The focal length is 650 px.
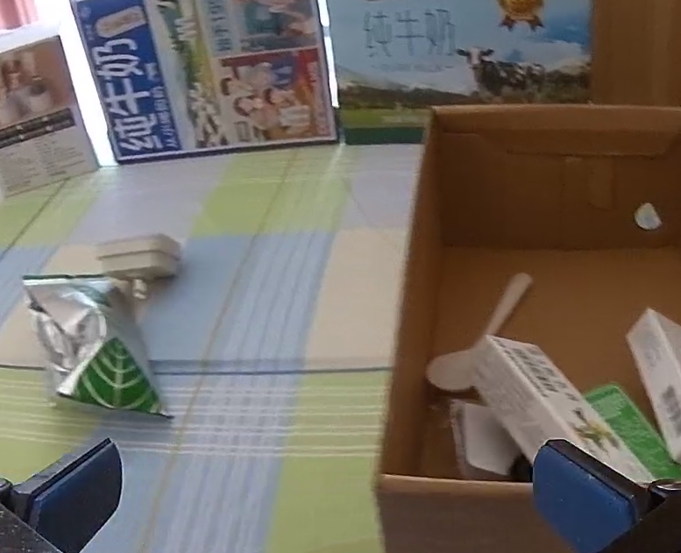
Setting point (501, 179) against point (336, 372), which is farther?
point (501, 179)

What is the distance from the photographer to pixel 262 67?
0.68 m

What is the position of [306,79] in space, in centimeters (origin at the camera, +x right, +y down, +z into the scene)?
(-3.6, -21.3, 68.9)

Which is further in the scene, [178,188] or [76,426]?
[178,188]

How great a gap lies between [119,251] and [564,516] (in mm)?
472

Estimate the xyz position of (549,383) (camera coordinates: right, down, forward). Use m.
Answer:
(0.107, 0.054, 0.322)

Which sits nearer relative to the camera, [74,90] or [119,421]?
[119,421]

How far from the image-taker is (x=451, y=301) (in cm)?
49.6

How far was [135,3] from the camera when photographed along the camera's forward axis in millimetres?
642

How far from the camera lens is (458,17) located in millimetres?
614

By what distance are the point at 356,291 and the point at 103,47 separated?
0.41m

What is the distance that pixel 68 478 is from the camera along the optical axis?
0.341 ft

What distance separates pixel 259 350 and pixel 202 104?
353mm

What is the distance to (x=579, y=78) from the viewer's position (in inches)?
24.48

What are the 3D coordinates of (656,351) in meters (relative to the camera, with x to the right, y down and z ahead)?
(0.183, 0.043, 0.350)

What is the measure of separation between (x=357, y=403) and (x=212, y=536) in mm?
132

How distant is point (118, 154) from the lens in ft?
2.50

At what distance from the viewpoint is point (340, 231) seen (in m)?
0.60

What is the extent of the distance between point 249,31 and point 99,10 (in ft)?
0.56

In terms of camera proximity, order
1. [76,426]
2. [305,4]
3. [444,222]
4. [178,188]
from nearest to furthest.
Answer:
[76,426] < [444,222] < [305,4] < [178,188]

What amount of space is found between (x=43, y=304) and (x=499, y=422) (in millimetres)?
362

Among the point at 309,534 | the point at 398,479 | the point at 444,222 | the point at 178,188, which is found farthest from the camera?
the point at 178,188

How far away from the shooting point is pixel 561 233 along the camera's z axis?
518 mm
